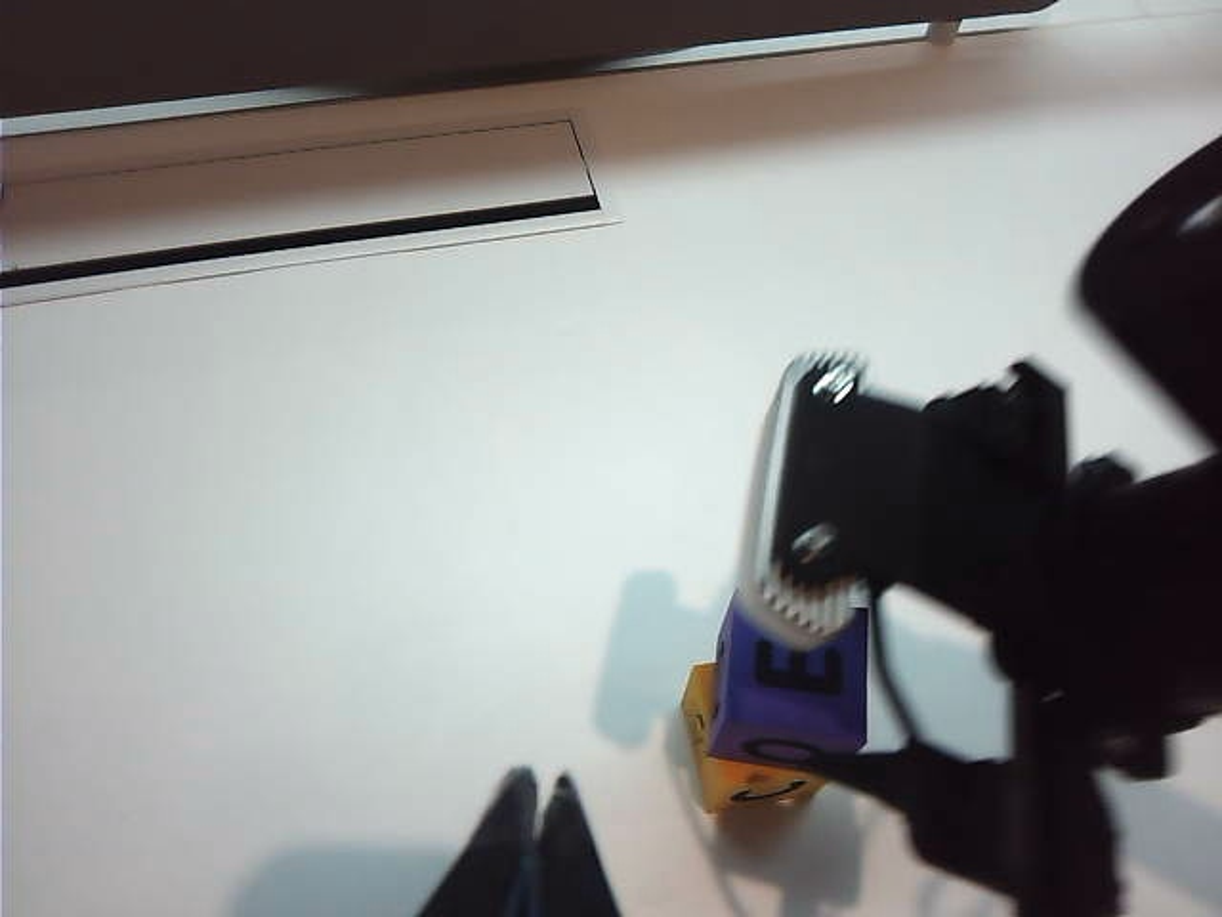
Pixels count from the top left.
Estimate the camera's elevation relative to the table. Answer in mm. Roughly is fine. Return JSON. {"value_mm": 408}
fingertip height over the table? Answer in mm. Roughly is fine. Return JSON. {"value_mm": 308}
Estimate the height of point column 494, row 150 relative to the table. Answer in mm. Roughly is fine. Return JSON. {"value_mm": 0}
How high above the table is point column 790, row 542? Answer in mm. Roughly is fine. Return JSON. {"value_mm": 227}
